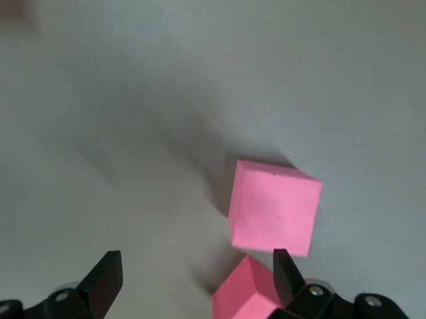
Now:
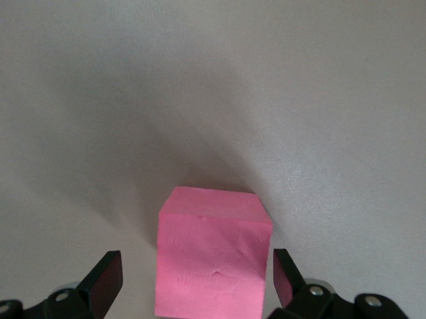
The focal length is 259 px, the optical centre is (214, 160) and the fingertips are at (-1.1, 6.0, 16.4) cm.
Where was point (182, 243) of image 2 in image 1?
[258, 192]
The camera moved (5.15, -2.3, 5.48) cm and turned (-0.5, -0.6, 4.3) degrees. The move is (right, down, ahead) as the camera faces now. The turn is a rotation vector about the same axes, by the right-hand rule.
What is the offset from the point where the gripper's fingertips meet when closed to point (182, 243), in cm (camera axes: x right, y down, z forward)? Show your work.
In image 1: (258, 192)
Lens distortion: small
With the camera's turn undone = (258, 192) rotated by (0.5, 0.6, -4.3) degrees = (263, 186)
Disparity in x = 263 - 182 = 81 px
Pixels from centre = 263 - 214 = 49 px
Depth = (focal length * move right - pixels from centre * move ahead) / disparity = (259 * 5.15 - 49 * 5.48) / 81 = (1333.85 - 268.52) / 81 = 1065.33 / 81 = 13.2 cm
Right of the camera = (x - centre x) * depth / focal length = (182 - 214) * 13.2 / 259 = -1.6 cm
Down from the camera = (y - centre y) * depth / focal length = (243 - 160) * 13.2 / 259 = 4.2 cm
Offset = (right, down, depth) - fingertips = (-1.6, 4.2, 13.2) - (-1.1, 6.0, 16.4) = (-0.5, -1.8, -3.2) cm
Between the fingers? no
